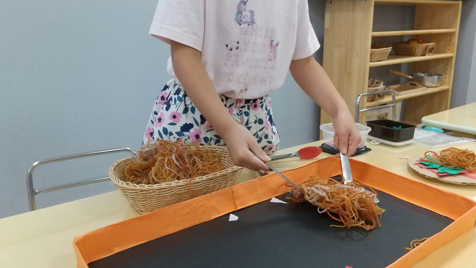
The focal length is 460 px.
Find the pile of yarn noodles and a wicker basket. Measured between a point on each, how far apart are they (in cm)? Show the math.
Pile of yarn noodles: at (170, 163), depth ~ 93.8 cm
Wicker basket: at (174, 188), depth ~ 88.1 cm
Gap in the image plane ~ 4.7 cm
Depth gap = 93.8 - 88.1 = 5.7 cm
Total distance = sqrt(gap in the image plane**2 + depth gap**2) = sqrt(4.7**2 + 5.7**2) = 7.4 cm
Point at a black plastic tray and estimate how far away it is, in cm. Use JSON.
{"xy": [389, 131], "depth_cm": 131.1}
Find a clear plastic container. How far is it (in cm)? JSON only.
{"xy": [331, 131], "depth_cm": 132.9}
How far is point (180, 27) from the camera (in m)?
0.929
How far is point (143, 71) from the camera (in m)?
1.787
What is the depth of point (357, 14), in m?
2.141
